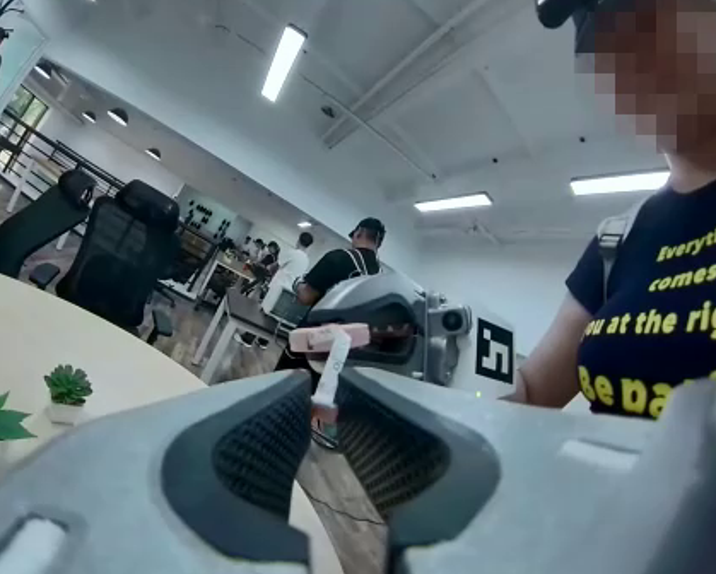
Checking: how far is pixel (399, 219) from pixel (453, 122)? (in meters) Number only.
2.46
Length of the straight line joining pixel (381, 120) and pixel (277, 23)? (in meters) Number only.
1.81
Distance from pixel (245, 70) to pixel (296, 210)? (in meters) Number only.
2.47
